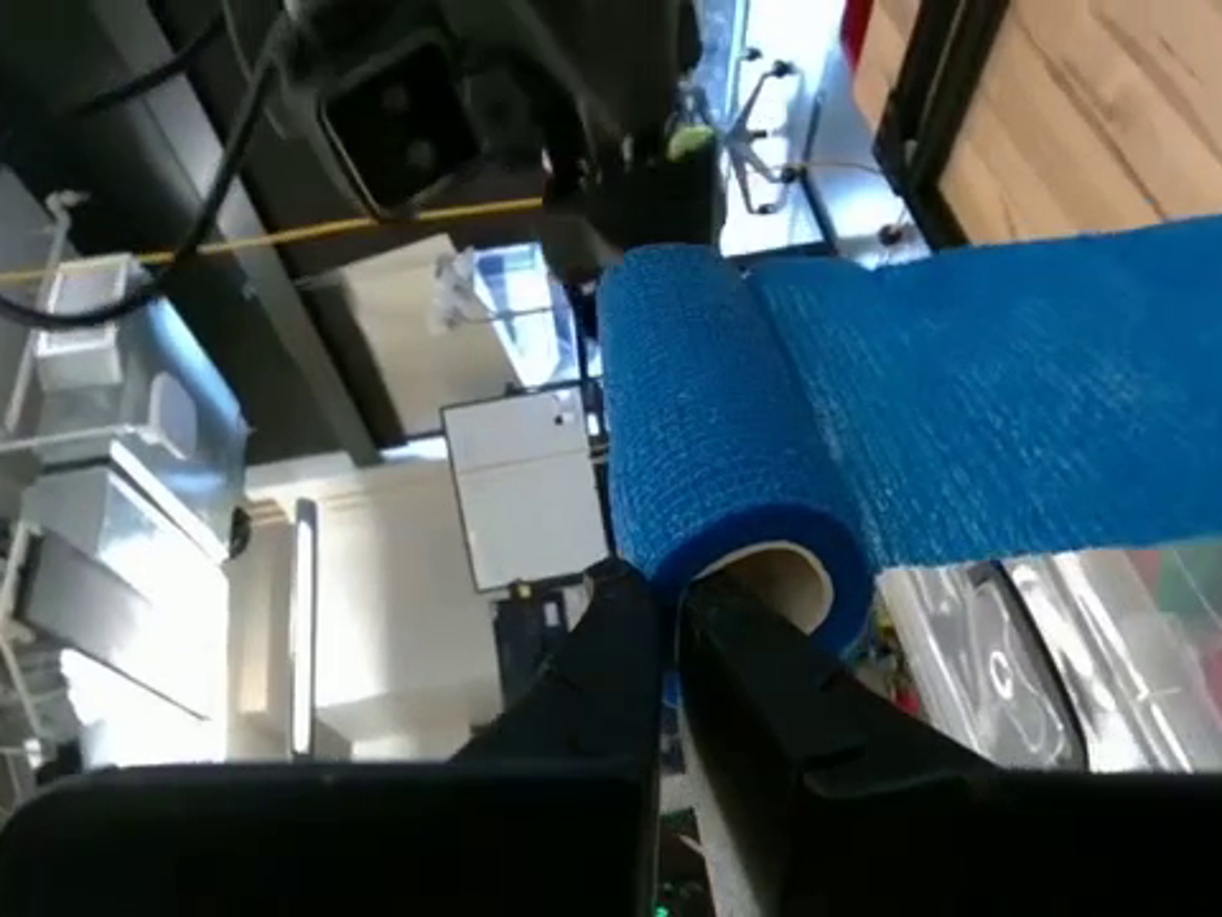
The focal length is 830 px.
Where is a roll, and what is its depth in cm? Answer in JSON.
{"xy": [726, 485], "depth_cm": 10.8}
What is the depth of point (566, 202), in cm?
25.8
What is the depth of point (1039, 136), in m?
0.532
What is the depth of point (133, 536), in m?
3.214
